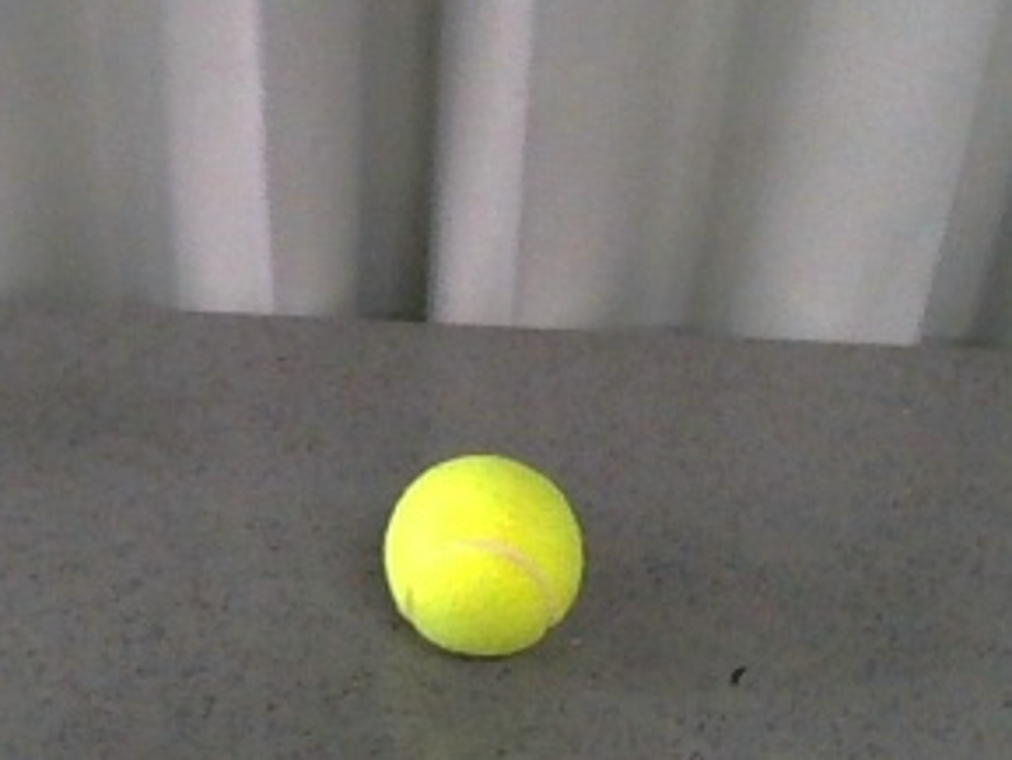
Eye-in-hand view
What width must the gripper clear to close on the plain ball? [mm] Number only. 67
